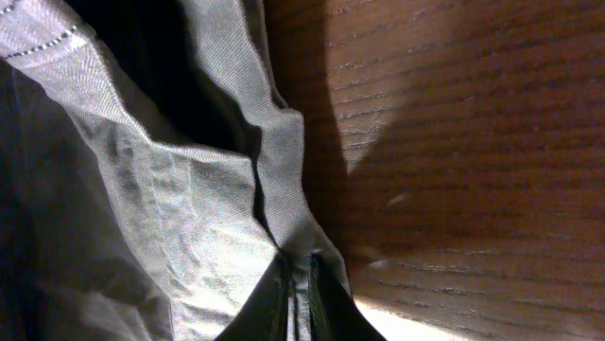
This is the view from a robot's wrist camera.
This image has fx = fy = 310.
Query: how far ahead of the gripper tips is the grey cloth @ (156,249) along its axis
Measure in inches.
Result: 1.5 in.
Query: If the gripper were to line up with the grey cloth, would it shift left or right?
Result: Left.
